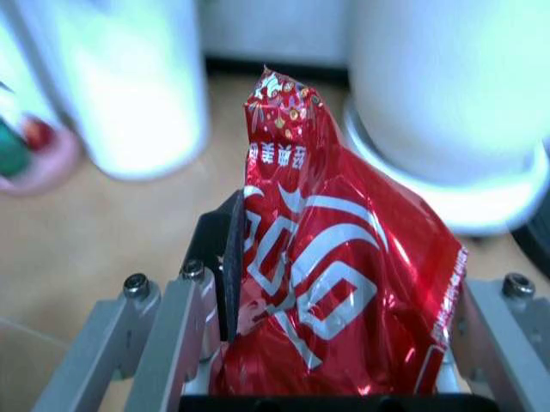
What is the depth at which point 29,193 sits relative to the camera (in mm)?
696

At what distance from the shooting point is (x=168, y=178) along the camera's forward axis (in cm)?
72.4

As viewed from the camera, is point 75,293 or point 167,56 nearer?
point 75,293

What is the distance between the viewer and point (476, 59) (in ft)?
1.187

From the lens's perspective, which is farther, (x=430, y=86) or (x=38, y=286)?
(x=38, y=286)

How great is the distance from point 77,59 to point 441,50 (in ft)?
2.170

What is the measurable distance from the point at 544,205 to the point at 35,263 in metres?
1.043

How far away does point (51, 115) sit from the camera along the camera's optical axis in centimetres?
80.7

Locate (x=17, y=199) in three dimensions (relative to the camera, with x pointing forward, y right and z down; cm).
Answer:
(69.6, -64.8, -1.6)

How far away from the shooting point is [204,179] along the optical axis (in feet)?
2.343

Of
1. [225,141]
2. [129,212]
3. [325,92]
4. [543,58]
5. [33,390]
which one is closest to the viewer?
[543,58]

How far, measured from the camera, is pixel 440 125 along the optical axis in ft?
1.384

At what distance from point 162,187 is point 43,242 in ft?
0.880

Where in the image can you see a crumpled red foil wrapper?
[332,282]

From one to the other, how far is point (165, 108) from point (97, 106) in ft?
0.468

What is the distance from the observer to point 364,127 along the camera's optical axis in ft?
1.884

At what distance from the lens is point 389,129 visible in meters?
0.489

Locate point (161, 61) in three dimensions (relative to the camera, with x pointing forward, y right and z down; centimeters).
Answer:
(60.8, -24.5, -24.4)
